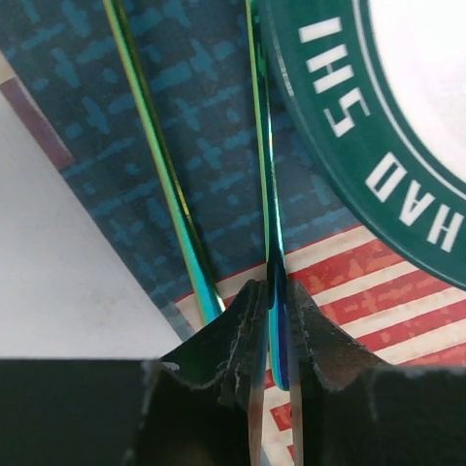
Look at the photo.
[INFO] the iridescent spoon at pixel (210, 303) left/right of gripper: left
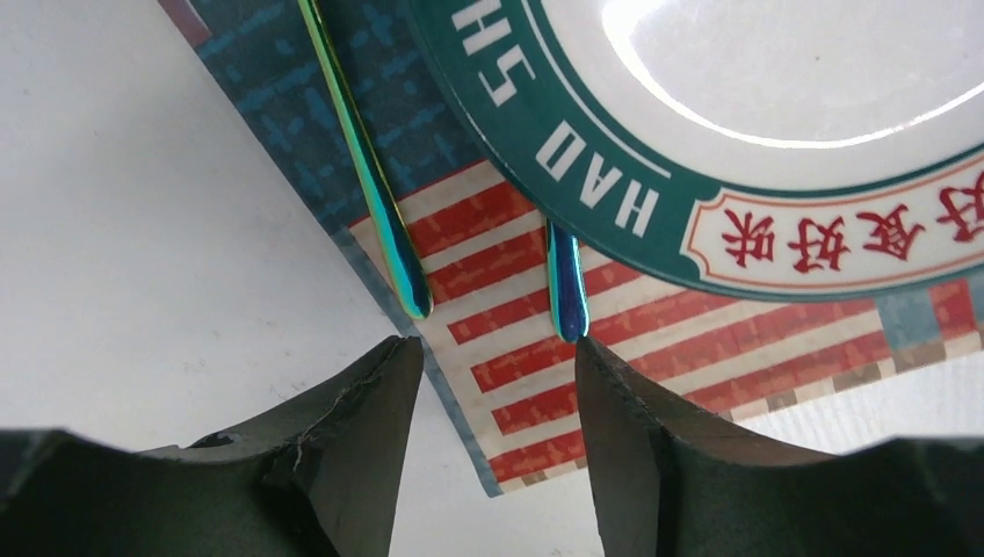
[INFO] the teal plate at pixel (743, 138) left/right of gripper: right
